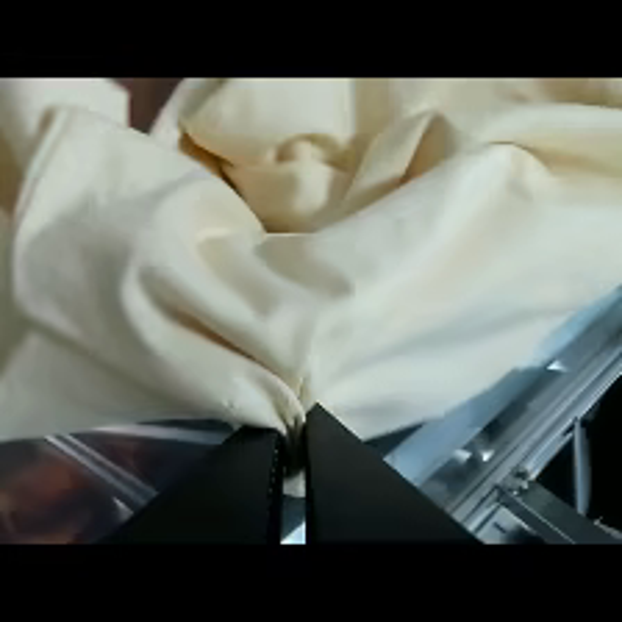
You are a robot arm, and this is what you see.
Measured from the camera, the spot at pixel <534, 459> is 21.5 inches away.
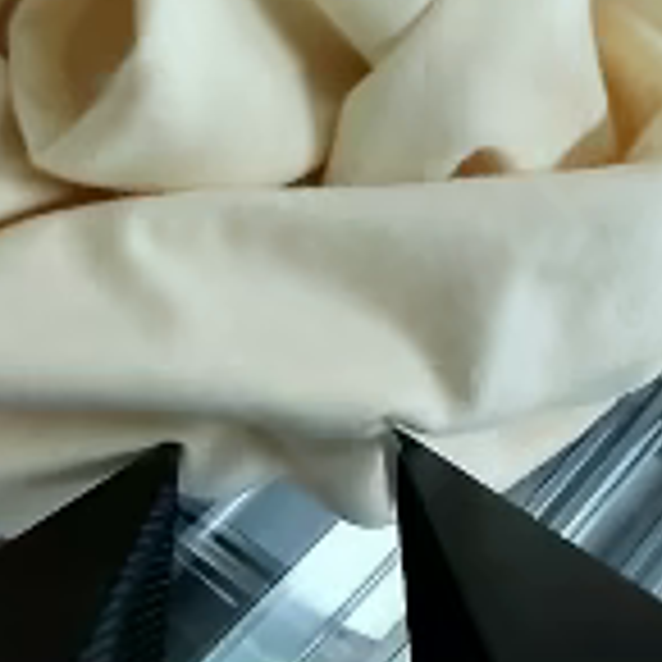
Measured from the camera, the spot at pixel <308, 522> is 13.1 inches away.
